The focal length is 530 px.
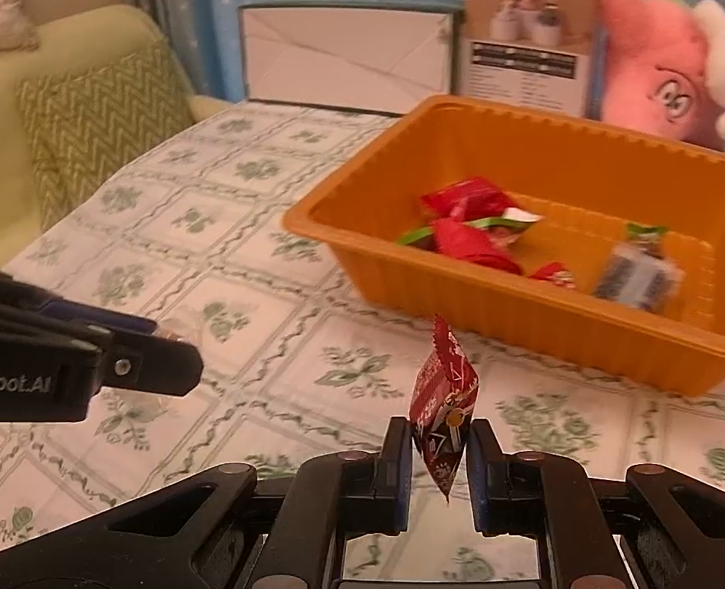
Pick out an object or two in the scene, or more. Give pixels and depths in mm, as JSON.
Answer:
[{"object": "orange tray", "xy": [693, 359], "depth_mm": 219}, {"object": "red candy", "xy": [443, 406], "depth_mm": 123}]

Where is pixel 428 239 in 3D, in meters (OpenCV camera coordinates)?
(0.038, -0.032, 0.318)

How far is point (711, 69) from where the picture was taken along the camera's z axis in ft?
1.322

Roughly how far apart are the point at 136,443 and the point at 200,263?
0.524 feet

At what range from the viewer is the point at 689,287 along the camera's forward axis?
0.317m

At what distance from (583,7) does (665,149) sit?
7.81 inches

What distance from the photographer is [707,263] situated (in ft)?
1.092

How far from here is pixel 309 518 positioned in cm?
7.4

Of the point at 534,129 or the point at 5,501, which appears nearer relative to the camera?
the point at 5,501

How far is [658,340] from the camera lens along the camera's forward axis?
22.2cm

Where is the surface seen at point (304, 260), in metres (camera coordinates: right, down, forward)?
(-0.041, -0.024, 0.377)

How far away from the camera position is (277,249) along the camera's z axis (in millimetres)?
390

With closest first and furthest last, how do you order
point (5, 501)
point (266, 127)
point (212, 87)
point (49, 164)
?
1. point (5, 501)
2. point (266, 127)
3. point (49, 164)
4. point (212, 87)

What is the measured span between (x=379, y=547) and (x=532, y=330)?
13.4 centimetres

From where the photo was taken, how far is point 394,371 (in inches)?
11.44

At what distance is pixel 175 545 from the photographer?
6.5 centimetres

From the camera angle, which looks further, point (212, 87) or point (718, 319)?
point (212, 87)

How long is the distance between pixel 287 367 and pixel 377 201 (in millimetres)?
127
